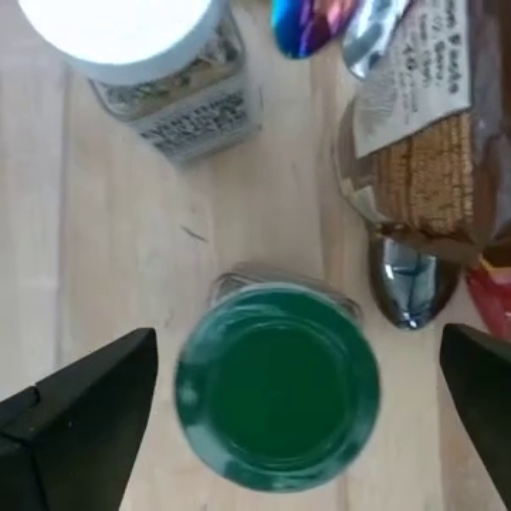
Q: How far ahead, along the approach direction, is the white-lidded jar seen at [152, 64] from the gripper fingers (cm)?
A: 1.0 cm
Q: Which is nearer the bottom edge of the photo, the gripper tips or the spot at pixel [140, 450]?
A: the spot at pixel [140, 450]
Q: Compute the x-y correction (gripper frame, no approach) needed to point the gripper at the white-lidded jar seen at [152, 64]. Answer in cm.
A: 3.2 cm to the left, 6.1 cm up
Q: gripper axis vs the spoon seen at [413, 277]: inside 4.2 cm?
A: no
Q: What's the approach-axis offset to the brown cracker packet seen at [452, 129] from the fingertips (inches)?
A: 0.3 in
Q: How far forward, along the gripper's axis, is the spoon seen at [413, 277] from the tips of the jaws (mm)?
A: 69 mm
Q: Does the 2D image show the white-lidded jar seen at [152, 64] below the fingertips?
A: no
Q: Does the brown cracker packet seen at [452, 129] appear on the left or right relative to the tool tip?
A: right
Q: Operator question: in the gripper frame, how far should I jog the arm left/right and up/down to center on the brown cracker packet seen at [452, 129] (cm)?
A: 3.4 cm to the right, 4.8 cm up
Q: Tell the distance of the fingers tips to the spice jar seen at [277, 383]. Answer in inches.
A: 0.7 in
